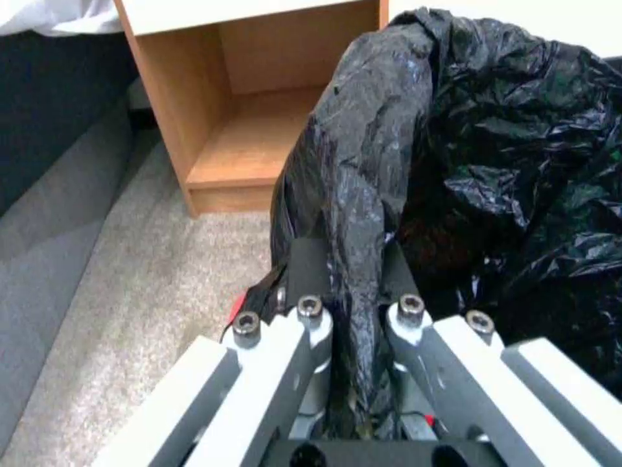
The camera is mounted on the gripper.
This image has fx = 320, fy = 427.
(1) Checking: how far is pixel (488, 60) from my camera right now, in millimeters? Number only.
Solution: 155
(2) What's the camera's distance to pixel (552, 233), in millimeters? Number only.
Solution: 192
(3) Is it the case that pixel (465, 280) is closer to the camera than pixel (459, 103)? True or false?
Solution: false
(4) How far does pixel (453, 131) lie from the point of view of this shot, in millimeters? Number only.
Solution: 173
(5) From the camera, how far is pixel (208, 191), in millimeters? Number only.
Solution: 631
